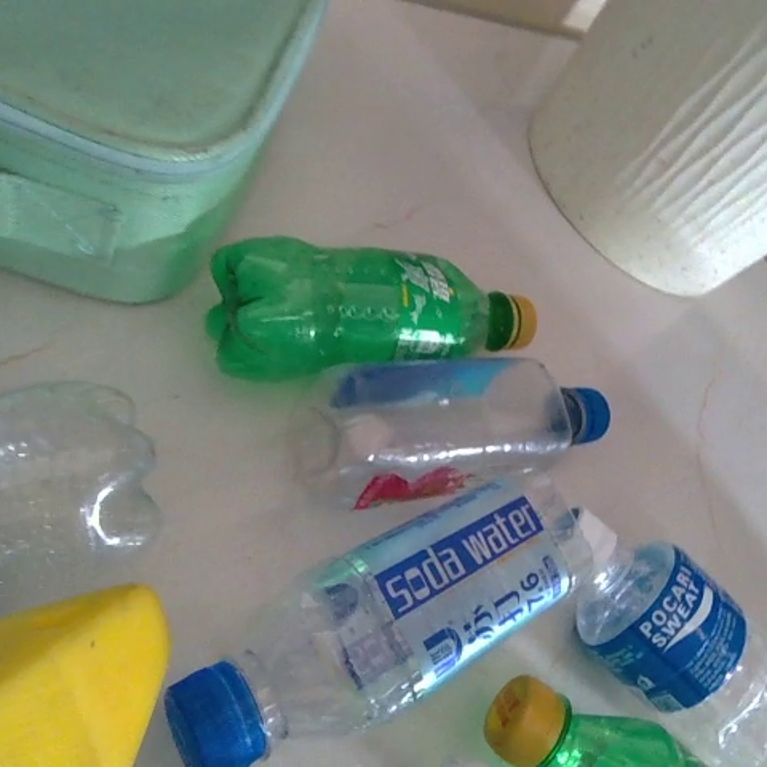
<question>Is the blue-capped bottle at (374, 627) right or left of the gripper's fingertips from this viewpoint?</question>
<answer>left</answer>
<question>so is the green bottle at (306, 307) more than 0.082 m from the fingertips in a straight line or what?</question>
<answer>Yes</answer>
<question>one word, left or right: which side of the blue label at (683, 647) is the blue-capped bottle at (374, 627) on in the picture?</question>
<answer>left</answer>
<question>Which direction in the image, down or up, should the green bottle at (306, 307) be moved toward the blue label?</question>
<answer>down</answer>
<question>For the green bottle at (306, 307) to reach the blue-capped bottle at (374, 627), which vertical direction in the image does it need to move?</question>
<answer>down</answer>
